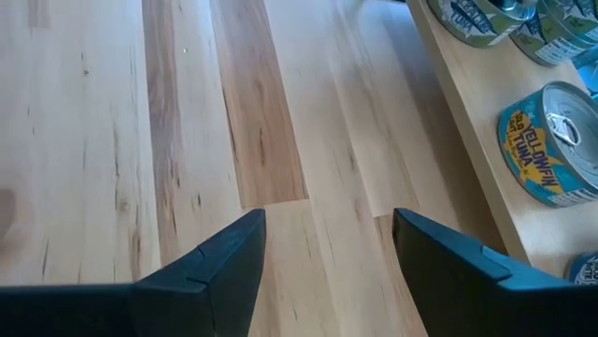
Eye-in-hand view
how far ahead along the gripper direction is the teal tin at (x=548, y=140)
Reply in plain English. About 0.086 meters along the axis.
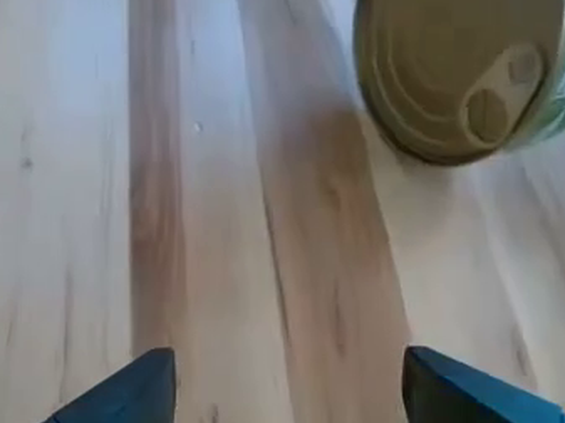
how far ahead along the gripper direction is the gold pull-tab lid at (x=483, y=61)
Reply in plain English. About 0.084 meters along the axis.
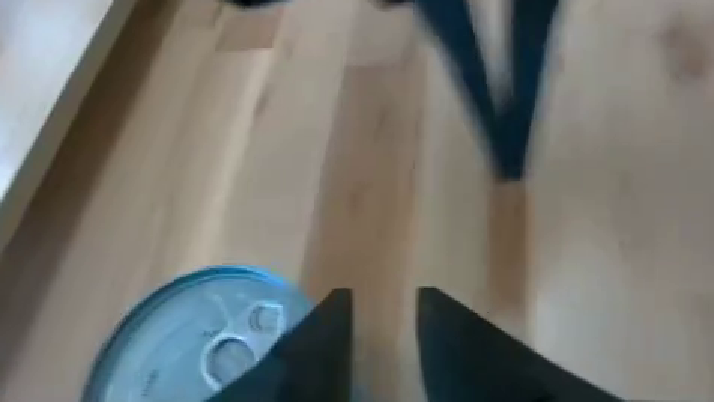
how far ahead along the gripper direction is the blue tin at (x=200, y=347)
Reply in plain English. About 0.039 meters along the axis.
